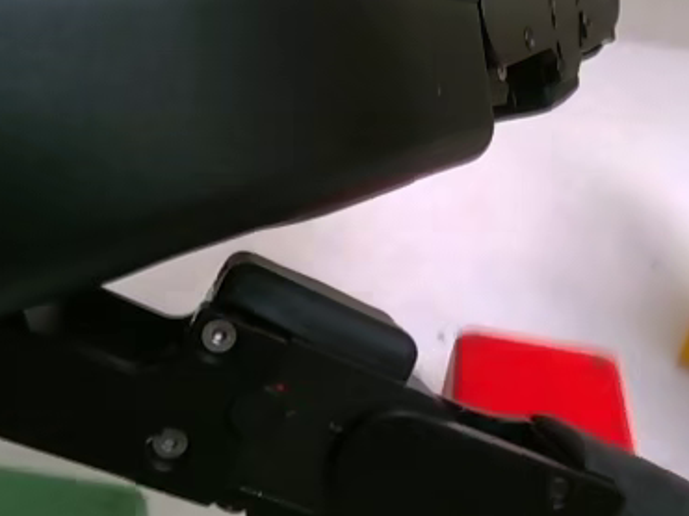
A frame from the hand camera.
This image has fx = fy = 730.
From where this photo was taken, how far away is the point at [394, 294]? 274 millimeters
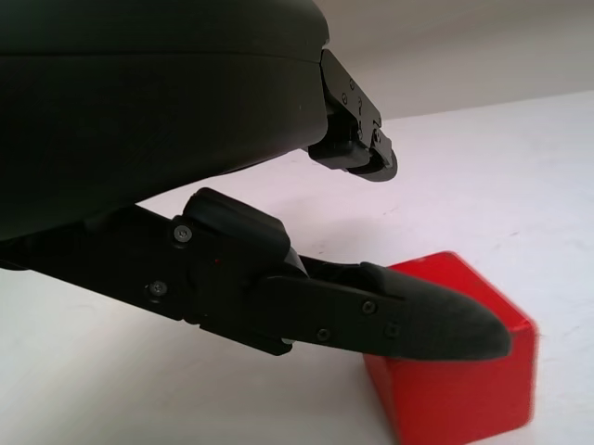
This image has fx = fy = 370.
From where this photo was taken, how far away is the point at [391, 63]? 488 millimeters
